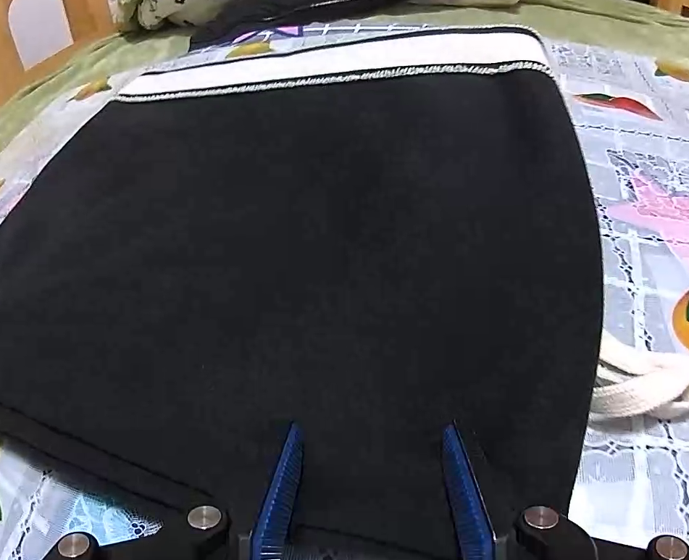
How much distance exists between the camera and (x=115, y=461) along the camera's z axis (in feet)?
0.42

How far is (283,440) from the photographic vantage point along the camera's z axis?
103 mm

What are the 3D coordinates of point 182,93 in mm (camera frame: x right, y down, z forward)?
(-110, -128, 271)

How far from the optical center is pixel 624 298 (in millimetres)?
173

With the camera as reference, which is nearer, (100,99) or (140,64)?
(100,99)

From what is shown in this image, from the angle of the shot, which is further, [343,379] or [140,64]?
[140,64]

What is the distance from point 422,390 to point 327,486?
0.04 metres

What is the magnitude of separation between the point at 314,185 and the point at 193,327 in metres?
0.08

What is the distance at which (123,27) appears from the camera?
0.76 m

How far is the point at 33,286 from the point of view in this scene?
0.19 metres

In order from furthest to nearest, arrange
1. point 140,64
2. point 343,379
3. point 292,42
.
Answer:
1. point 140,64
2. point 292,42
3. point 343,379

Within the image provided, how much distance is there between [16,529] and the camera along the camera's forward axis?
0.12 metres

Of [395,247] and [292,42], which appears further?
[292,42]

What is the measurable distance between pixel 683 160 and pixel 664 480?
0.823 ft

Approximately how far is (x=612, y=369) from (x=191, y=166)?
214mm

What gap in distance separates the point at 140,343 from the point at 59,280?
7.2 centimetres

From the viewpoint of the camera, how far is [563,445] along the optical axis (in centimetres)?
10.9

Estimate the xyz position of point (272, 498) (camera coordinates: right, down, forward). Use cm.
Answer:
(-1.5, 4.3, 8.1)

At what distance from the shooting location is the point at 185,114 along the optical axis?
250mm

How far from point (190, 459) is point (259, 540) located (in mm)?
66

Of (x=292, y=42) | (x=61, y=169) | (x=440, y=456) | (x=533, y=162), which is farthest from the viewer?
(x=292, y=42)

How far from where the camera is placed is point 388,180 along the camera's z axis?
0.566 ft

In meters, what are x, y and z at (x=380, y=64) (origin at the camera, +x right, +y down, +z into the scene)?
(0.017, -0.113, 0.214)
